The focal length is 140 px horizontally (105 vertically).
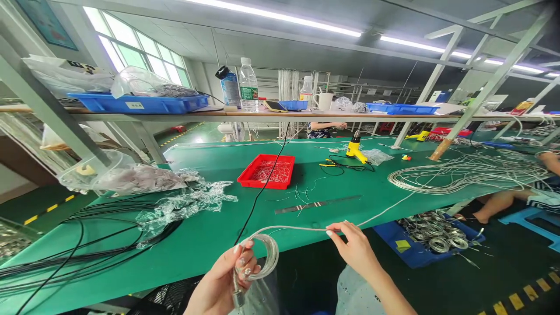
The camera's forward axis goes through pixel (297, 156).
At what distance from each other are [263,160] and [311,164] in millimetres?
329

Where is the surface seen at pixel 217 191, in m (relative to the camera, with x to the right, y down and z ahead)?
(-0.361, 0.208, 0.635)

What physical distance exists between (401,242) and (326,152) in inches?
39.71

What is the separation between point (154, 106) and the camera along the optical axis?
407 millimetres

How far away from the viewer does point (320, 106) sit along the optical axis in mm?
844

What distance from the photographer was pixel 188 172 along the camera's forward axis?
780 mm

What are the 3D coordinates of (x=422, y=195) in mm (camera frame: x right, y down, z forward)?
(606, 250, 675)

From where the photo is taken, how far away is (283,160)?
3.226ft

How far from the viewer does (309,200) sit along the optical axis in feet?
2.045

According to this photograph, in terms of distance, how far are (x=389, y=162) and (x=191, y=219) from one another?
1244 mm

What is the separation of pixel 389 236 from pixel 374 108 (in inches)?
50.26

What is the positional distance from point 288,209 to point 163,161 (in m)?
0.874

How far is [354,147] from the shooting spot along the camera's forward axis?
109.9cm

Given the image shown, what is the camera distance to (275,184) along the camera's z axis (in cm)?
66.5

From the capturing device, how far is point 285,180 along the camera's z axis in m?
0.756

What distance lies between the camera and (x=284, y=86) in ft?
7.369

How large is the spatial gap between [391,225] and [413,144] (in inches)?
52.18

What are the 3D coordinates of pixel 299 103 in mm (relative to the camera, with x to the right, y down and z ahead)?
(11, -328, 655)
